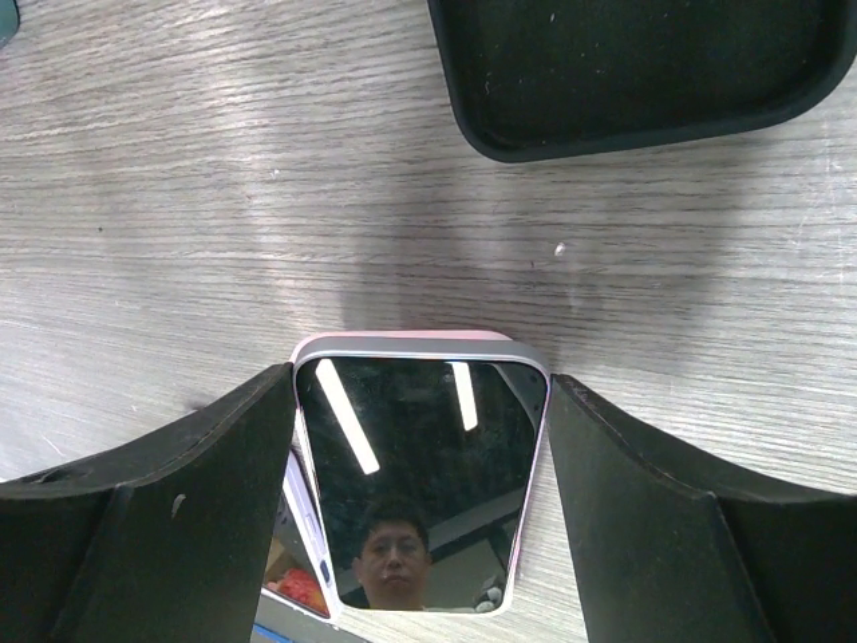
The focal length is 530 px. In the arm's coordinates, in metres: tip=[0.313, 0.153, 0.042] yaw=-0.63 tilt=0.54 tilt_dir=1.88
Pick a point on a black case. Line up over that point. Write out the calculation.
Black case: at (552, 79)
Where the gripper would land: (420, 384)
Error right in the picture ≈ 0.022 m
Error up in the picture ≈ 0.078 m
Picture right, in the arm's axes = (cos(yaw), sin(yaw)) = (cos(-0.63), sin(-0.63)) = (0.808, -0.589)
Picture up, in the arm's axes = (-sin(yaw), cos(yaw)) = (0.589, 0.808)
Move = error right × picture right + error up × picture up = 0.022 × (0.808, -0.589) + 0.078 × (0.589, 0.808) = (0.064, 0.050) m
New position = tip + move = (0.313, 0.153) + (0.064, 0.050) = (0.377, 0.203) m
Length of the move = √(0.064² + 0.050²) = 0.081 m
Lined up before moving (within 0.02 m)? 0.081 ≥ 0.02, so no
